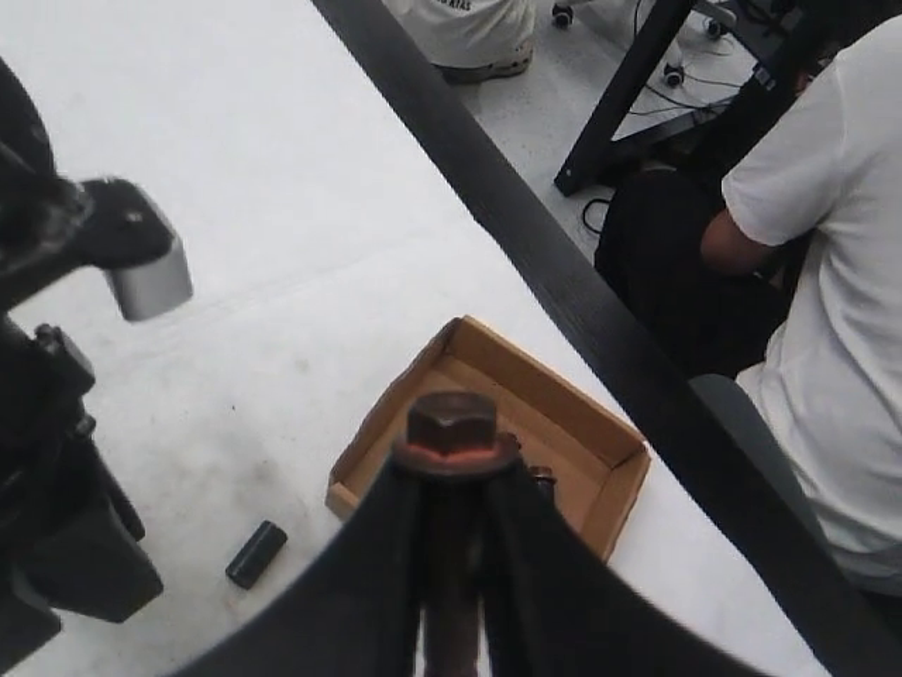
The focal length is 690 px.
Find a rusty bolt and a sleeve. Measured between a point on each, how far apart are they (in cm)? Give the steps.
Rusty bolt: pixel (446, 422), depth ≈ 10.3 cm
Sleeve: pixel (784, 186), depth ≈ 66.7 cm
Offset in the image plane ≈ 34.5 cm
Depth offset = 66.7 − 10.3 = 56.4 cm
Straight-line distance = √(offset in the image plane² + depth offset²) = √(34.5² + 56.4²) = 66.1 cm
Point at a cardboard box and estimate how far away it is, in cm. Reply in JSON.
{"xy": [596, 454], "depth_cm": 48.5}
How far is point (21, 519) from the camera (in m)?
0.20
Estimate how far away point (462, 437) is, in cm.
10.5
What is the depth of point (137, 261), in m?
0.20
